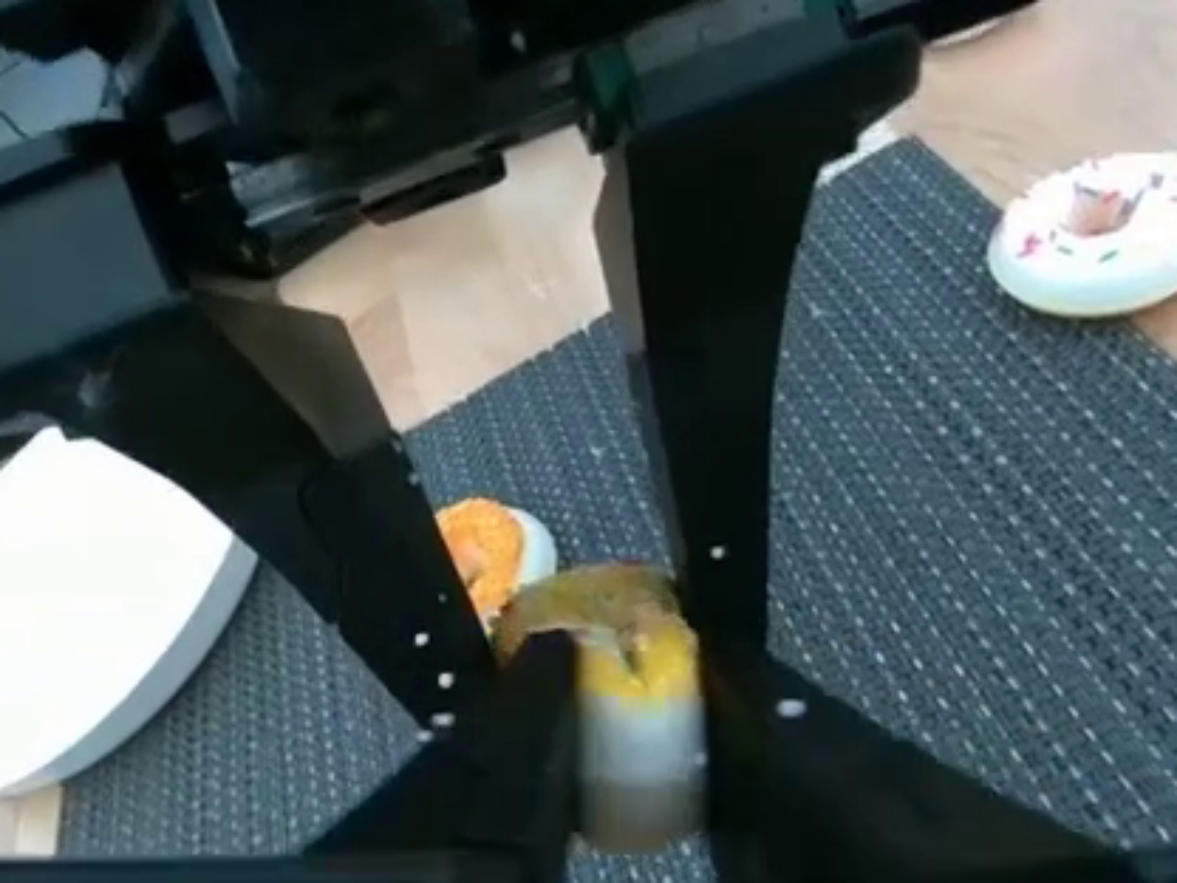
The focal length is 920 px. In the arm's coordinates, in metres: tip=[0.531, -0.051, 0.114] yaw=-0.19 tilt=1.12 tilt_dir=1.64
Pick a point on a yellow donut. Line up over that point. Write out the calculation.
Yellow donut: pixel (606, 714)
Where the gripper would land: (621, 651)
Error right in the picture ≈ 0.003 m
Error up in the picture ≈ -0.016 m
Picture right, in the arm's axes = (cos(yaw), sin(yaw)) = (cos(-0.19), sin(-0.19)) = (0.982, -0.189)
Picture up, in the arm's axes = (-sin(yaw), cos(yaw)) = (0.189, 0.982)
Move = error right × picture right + error up × picture up = 0.003 × (0.982, -0.189) + (-0.016) × (0.189, 0.982) = (0.000, -0.016) m
Goal = tip + move = (0.531, -0.051) + (0.000, -0.016) = (0.531, -0.067) m
Distance to move = √(0.000² + (-0.016)²) = 0.016 m
Already lined up (within 0.02 m)? 0.016 < 0.02, so yes
